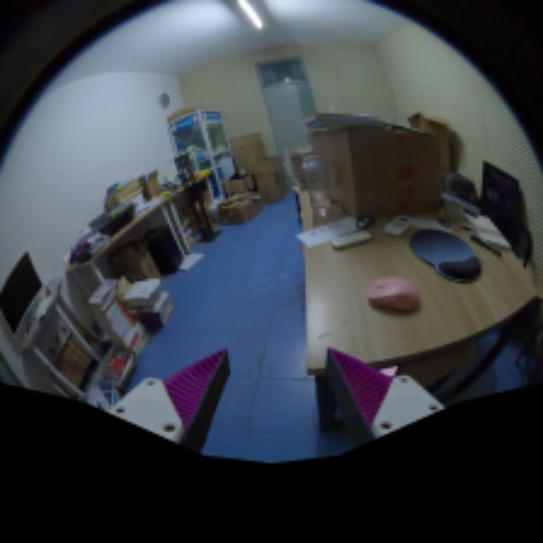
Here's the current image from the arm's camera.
What is the direct line distance between the dark round mouse mat near [447, 253] and the pink mouse near [393, 294]?
The real-world distance between the dark round mouse mat near [447, 253] and the pink mouse near [393, 294] is approximately 27.9 cm.
camera to the blue floor near [243, 292] distance pls
The blue floor near [243, 292] sits 163.9 cm from the camera.
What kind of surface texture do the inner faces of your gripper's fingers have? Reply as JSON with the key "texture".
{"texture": "ridged"}
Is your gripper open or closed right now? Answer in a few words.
It is open.
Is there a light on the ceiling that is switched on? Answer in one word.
Yes
